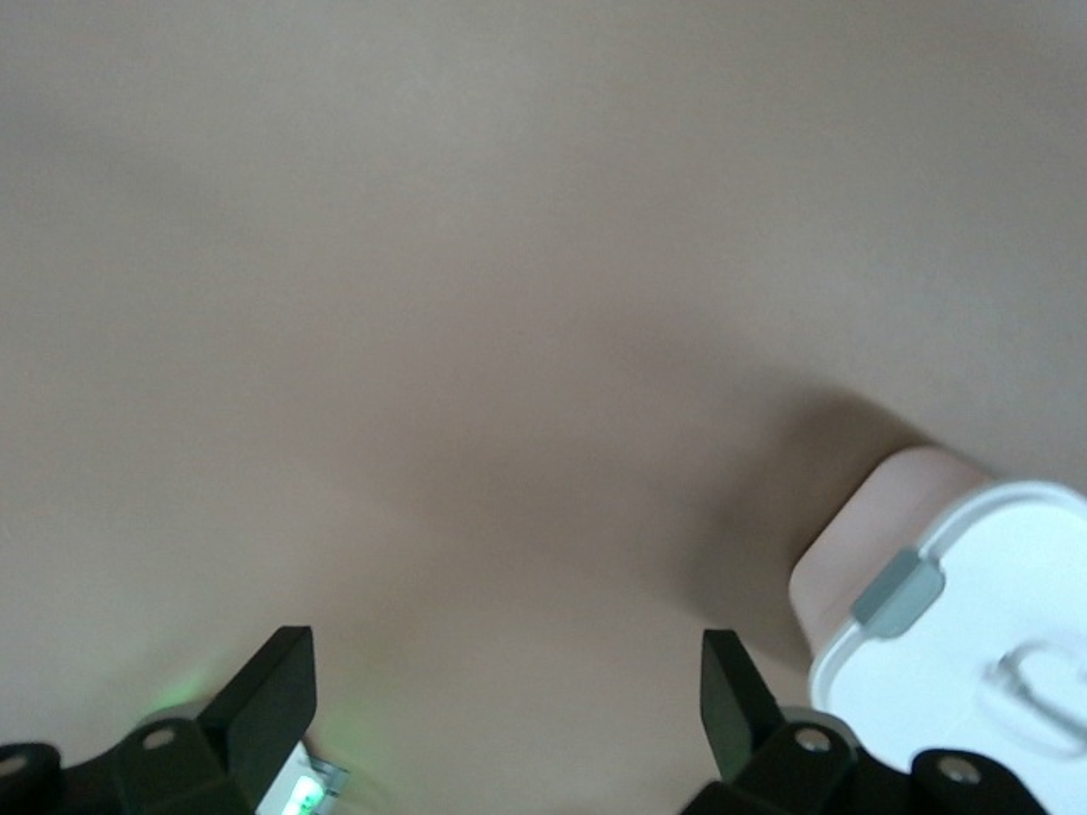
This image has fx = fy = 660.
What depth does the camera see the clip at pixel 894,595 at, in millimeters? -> 444 millimeters
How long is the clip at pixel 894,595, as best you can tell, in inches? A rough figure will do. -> 3 inches
